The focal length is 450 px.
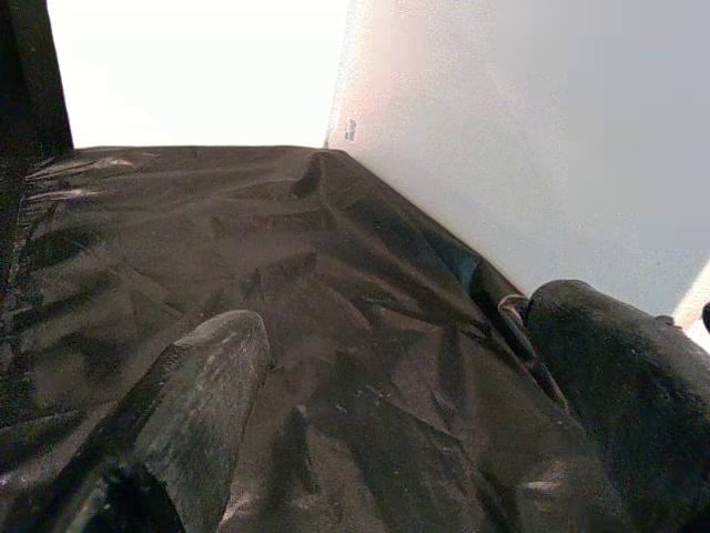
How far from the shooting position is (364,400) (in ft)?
0.83

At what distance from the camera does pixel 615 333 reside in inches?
2.92

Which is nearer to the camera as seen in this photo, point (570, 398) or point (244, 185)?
point (570, 398)

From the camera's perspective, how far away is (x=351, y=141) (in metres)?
0.57

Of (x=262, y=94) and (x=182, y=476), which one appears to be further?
(x=262, y=94)

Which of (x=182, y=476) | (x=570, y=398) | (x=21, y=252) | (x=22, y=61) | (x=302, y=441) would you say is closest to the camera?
(x=182, y=476)

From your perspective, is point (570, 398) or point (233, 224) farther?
point (233, 224)

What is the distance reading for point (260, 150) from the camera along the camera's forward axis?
1.738 ft

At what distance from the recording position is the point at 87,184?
1.299ft

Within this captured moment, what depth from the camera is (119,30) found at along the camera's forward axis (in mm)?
452

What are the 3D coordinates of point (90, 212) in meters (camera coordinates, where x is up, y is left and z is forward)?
(0.041, 0.217, 0.359)

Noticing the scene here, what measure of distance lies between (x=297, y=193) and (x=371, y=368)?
22.6 cm

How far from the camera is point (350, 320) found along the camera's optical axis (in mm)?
307

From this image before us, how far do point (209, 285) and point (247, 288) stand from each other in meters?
0.03

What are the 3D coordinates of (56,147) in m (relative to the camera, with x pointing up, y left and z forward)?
(0.115, 0.303, 0.445)

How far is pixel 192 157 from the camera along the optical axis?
1.577 feet

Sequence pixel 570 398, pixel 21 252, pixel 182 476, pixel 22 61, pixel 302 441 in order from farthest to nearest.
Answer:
pixel 22 61
pixel 21 252
pixel 302 441
pixel 570 398
pixel 182 476

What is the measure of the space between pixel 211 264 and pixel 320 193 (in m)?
0.16

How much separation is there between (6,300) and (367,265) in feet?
0.78

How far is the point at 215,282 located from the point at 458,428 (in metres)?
0.18

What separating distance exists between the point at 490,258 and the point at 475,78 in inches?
6.17

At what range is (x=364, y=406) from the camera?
248 millimetres

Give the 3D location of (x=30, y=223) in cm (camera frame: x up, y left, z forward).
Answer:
(3.0, 24.7, 33.5)
